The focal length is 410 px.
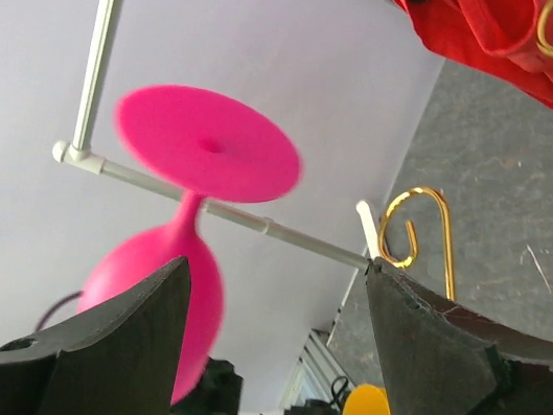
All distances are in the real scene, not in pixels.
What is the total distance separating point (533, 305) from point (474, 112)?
0.346m

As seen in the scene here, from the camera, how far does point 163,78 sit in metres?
0.752

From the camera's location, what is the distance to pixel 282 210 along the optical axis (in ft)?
2.800

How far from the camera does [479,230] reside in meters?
0.582

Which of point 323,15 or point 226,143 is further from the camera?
point 323,15

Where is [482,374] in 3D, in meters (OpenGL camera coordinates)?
(0.033, -0.027, -0.063)

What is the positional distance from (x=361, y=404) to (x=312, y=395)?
41.6 cm

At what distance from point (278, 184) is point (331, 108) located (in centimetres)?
71.6

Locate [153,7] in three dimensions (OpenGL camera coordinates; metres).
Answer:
(-0.216, 0.348, -0.725)

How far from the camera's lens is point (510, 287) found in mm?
504

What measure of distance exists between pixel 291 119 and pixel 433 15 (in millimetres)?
557

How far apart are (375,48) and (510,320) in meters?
0.591

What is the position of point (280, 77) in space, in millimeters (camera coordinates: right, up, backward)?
(8, 252, -806)

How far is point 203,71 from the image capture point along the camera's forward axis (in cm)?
76.8

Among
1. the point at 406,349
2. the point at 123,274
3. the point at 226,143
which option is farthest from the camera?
the point at 123,274

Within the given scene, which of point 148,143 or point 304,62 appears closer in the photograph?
point 148,143

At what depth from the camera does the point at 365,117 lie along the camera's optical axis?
866mm

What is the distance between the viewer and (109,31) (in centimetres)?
42.6

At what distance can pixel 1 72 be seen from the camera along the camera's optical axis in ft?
2.257

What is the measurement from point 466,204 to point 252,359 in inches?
21.99

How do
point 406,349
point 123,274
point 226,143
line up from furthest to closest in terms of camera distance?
point 123,274 > point 226,143 > point 406,349

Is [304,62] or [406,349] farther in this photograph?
[304,62]

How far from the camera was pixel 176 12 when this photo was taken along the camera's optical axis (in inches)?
28.96
